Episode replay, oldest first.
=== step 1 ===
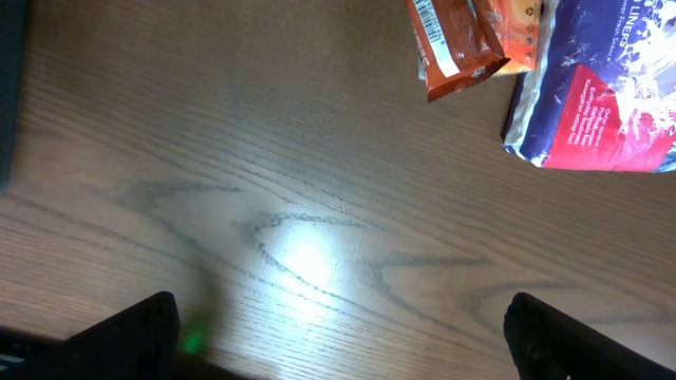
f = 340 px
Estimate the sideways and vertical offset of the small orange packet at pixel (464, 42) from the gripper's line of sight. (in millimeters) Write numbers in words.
Seventy-three millimetres to the right, sixty-two millimetres up
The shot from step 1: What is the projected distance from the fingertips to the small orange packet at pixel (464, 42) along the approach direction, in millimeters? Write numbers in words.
One hundred forty-six millimetres
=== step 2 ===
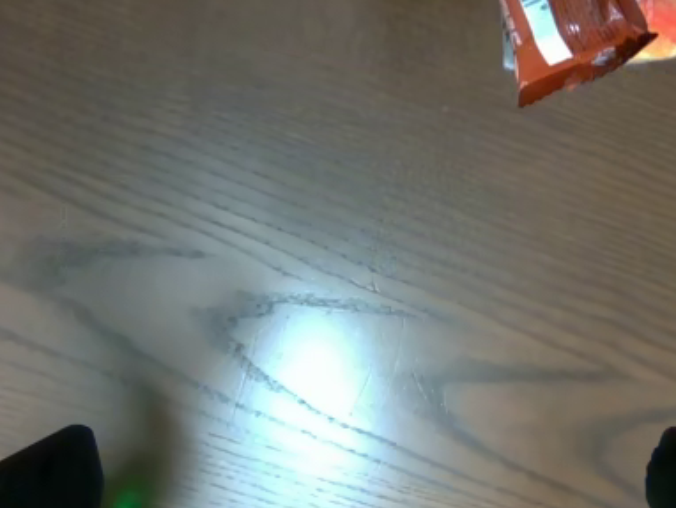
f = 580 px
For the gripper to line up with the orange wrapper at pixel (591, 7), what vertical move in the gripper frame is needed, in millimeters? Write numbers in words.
Sixty-two millimetres up
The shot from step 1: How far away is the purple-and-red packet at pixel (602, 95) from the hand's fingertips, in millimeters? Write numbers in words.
Two hundred nine millimetres
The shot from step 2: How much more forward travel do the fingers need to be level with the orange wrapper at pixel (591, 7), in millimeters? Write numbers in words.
One hundred forty-six millimetres
